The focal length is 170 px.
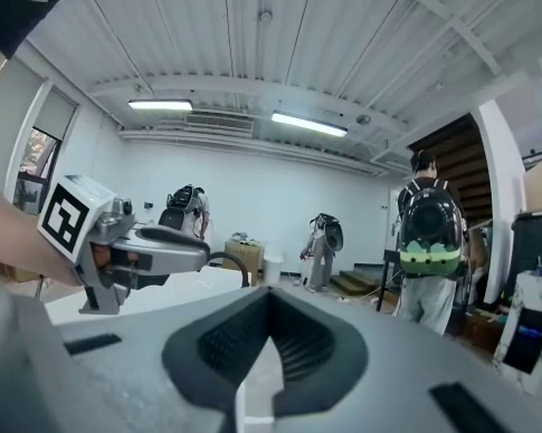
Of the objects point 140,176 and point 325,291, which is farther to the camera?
point 140,176

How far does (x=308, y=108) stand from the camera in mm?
2292

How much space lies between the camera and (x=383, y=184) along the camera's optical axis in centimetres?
371.6

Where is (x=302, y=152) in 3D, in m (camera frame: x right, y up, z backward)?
(0.598, 1.228, -3.054)

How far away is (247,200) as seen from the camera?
335.4cm

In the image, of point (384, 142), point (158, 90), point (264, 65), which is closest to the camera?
point (264, 65)

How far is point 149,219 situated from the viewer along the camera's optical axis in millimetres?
3121

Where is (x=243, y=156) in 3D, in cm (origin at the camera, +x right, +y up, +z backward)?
(-58.8, 124.4, -336.0)

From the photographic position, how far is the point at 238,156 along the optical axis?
3351 mm

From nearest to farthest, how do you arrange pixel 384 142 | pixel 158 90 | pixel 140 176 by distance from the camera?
1. pixel 158 90
2. pixel 384 142
3. pixel 140 176

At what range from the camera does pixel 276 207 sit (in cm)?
341.4

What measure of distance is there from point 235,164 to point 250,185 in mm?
557

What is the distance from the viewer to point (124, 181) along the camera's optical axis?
3.050 meters

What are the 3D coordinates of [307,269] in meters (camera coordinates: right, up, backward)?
(0.692, -1.010, -3.093)

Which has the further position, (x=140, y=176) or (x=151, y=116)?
(x=140, y=176)

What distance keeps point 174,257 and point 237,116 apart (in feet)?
9.842

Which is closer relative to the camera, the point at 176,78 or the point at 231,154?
the point at 176,78

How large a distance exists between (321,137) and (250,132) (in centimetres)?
139.2

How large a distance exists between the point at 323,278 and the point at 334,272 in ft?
3.242

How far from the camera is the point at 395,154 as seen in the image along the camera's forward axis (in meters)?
2.833

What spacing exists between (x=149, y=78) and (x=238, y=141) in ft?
5.983

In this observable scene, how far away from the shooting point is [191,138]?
2864 millimetres

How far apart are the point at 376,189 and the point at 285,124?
267.2 cm
